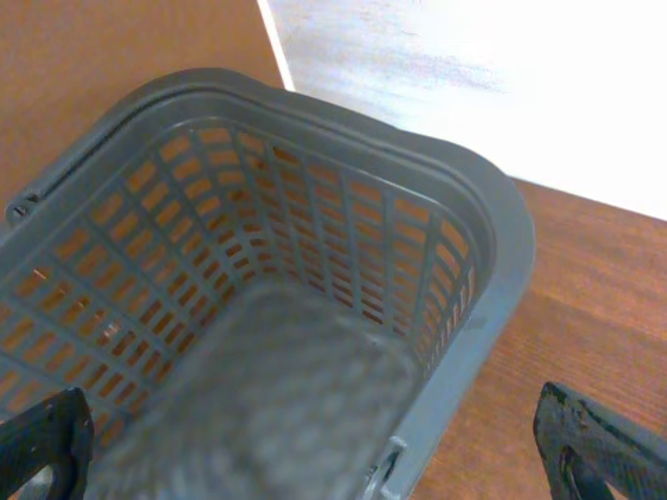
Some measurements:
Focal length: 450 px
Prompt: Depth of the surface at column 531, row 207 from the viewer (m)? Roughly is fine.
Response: 0.57

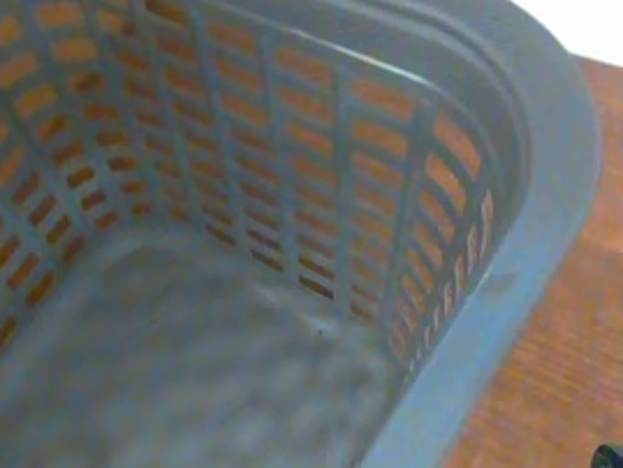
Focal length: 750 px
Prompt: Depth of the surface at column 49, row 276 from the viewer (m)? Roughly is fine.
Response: 0.49

